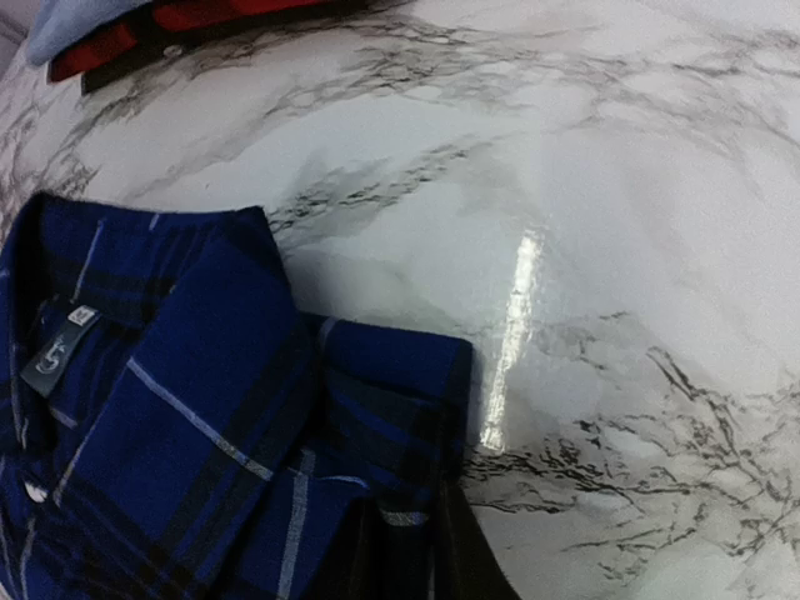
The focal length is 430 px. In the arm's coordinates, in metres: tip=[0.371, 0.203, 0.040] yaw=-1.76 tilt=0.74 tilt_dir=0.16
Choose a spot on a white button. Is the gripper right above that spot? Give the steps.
White button: at (38, 494)
Spot straight below the gripper: (394, 515)
Offset right in the image ≈ -0.125 m
Offset up in the image ≈ -0.013 m (measured parallel to the ground, though from here the point appears above the landing spot)
Image right, in the arm's axes = (cos(yaw), sin(yaw)) = (cos(-1.76), sin(-1.76)) = (-0.188, -0.982)
Image up, in the arm's axes = (-sin(yaw), cos(yaw)) = (0.982, -0.188)
Move = offset right · image right + offset up · image up = -0.125 · (-0.188, -0.982) + (-0.013) · (0.982, -0.188) = (0.011, 0.125) m
Goal = tip + move = (0.371, 0.203) + (0.011, 0.125) = (0.382, 0.328) m
Length of the move = √(0.011² + 0.125²) = 0.125 m
Lined up (within 0.02 m)? 0.125 ≥ 0.02, so no
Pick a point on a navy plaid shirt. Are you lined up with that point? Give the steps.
Navy plaid shirt: at (209, 434)
Spot straight below the gripper: (394, 515)
Offset right in the image ≈ -0.046 m
Offset up in the image ≈ 0.019 m
Image right, in the arm's axes = (cos(yaw), sin(yaw)) = (cos(-1.76), sin(-1.76)) = (-0.188, -0.982)
Image up, in the arm's axes = (-sin(yaw), cos(yaw)) = (0.982, -0.188)
Move = offset right · image right + offset up · image up = -0.046 · (-0.188, -0.982) + 0.019 · (0.982, -0.188) = (0.027, 0.042) m
Goal = tip + move = (0.371, 0.203) + (0.027, 0.042) = (0.398, 0.245) m
Length of the move = √(0.027² + 0.042²) = 0.050 m
Lined up (within 0.02 m)? 0.050 ≥ 0.02, so no
